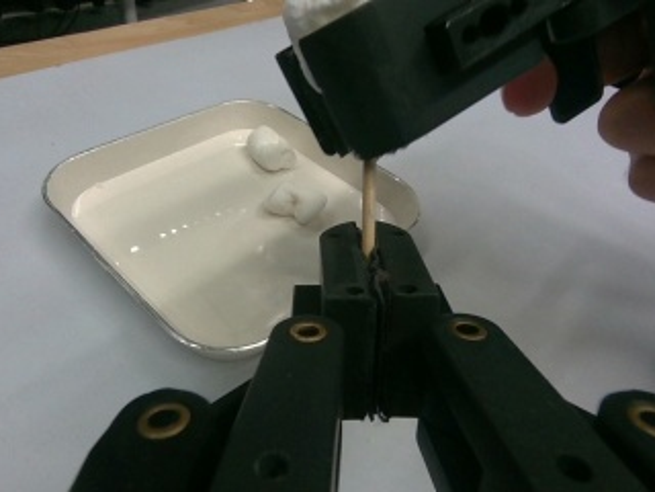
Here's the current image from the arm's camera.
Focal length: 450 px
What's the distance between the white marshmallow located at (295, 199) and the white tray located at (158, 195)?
Straight line: 7.5 centimetres.
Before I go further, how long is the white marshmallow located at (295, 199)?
2.8 centimetres, roughly.
